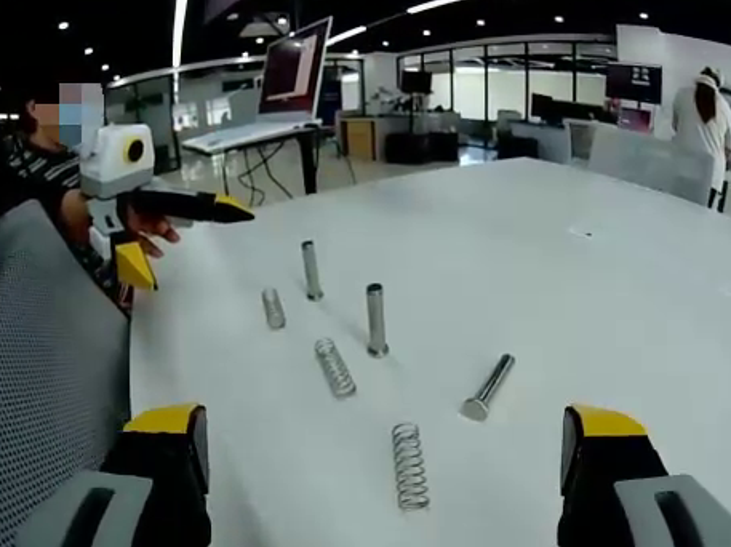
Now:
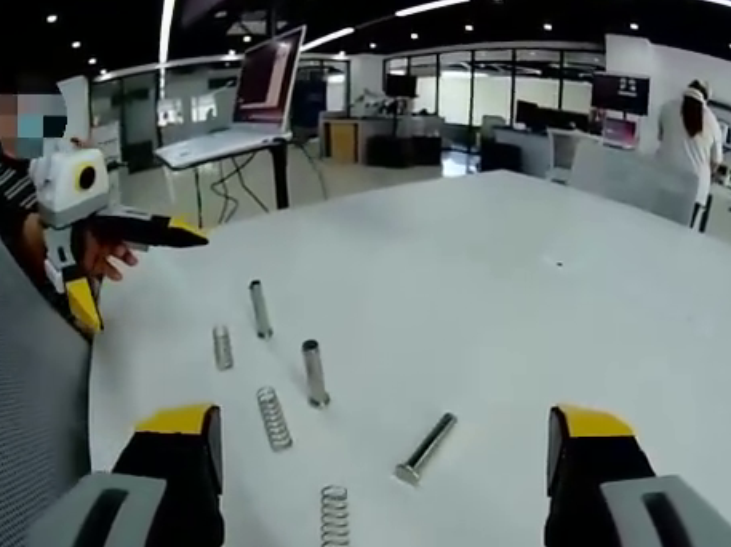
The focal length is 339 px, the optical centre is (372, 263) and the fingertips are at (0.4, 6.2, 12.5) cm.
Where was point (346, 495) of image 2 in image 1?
[417, 432]
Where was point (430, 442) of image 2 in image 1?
[494, 378]
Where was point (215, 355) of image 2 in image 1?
[265, 317]
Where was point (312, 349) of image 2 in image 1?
[376, 291]
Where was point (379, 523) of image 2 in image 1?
[450, 459]
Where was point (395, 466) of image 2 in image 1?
[464, 401]
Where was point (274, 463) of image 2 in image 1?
[339, 408]
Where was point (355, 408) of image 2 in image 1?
[412, 357]
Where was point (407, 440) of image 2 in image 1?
[468, 381]
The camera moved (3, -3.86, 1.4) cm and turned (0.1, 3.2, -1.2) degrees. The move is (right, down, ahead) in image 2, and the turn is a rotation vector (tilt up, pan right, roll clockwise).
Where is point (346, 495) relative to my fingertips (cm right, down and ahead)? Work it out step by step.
Match in image 1: (417, 432)
Lens distortion: too large to triangulate
Depth by eye ≈ 17.3 cm
Right of the camera ≈ -1.6 cm
Down from the camera ≈ 14.3 cm
From the fingertips = (right, down, depth) − fingertips = (-1.6, 14.3, 17.3) − (0.4, 6.2, 12.5) = (-2.0, 8.1, 4.8) cm
Between the fingers? no
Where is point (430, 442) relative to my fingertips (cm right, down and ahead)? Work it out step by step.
Match in image 1: (494, 378)
Lens distortion: too large to triangulate
Depth by eye ≈ 20.4 cm
Right of the camera ≈ 3.9 cm
Down from the camera ≈ 12.1 cm
From the fingertips = (right, down, depth) − fingertips = (3.9, 12.1, 20.4) − (0.4, 6.2, 12.5) = (3.5, 5.9, 7.9) cm
Between the fingers? no
